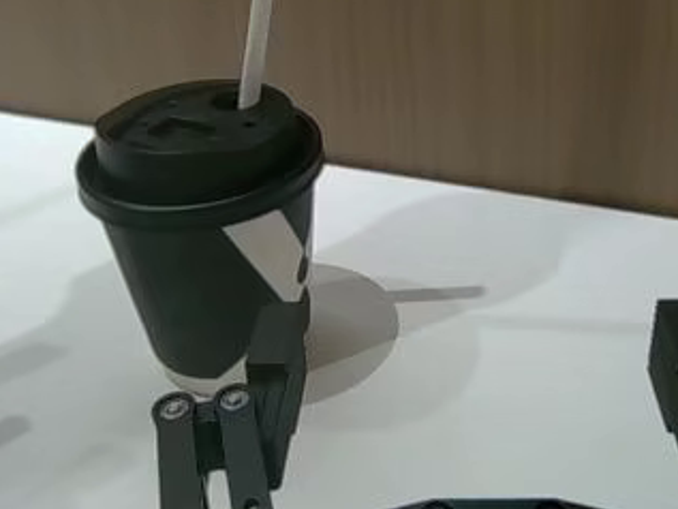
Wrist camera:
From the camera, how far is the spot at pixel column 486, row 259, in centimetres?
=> roughly 41.1 centimetres
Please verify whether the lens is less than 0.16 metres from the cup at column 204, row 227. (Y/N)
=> N
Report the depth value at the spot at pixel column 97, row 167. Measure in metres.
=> roughly 0.311 metres
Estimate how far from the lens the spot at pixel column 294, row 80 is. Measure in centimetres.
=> roughly 47.5 centimetres
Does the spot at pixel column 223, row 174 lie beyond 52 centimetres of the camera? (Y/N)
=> N
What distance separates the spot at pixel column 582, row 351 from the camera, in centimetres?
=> roughly 35.2 centimetres
